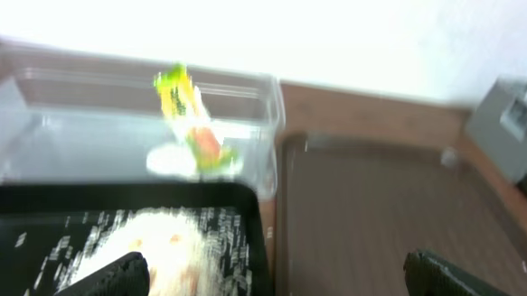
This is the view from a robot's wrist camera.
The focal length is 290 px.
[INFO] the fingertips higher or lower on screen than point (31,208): lower
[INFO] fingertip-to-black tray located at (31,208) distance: 11.8 in
